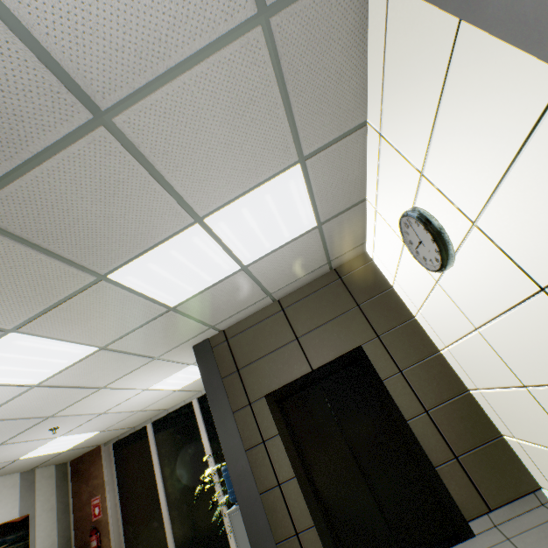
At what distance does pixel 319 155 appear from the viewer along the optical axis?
2.36 m

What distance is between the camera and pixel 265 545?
3230 mm

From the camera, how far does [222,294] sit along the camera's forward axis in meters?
3.57

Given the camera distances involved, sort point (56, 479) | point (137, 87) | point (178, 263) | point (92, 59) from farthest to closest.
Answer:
1. point (56, 479)
2. point (178, 263)
3. point (137, 87)
4. point (92, 59)

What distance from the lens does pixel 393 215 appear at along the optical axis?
2.74 meters

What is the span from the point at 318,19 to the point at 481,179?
125cm

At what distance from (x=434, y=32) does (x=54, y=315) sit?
3420 millimetres

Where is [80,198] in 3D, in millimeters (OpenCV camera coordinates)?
(-1253, -489, 1819)

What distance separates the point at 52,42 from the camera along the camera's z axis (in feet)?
4.01

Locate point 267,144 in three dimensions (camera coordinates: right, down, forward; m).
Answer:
(-0.05, -0.95, 2.06)

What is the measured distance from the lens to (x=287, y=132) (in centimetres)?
206

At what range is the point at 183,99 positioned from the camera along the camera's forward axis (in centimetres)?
160

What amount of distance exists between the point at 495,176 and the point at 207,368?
406 cm

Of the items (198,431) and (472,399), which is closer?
(472,399)

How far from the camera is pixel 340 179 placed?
8.93 ft

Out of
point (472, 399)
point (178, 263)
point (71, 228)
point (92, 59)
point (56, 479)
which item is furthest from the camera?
point (56, 479)

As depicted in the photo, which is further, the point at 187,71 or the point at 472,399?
the point at 472,399

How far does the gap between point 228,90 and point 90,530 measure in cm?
941

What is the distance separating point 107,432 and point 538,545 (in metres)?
7.57

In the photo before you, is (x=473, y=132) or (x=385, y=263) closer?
(x=473, y=132)

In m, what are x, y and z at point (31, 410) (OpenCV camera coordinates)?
(-3.45, 1.93, 3.97)

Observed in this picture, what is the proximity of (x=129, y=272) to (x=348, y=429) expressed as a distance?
3.19 meters

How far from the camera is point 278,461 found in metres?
3.55
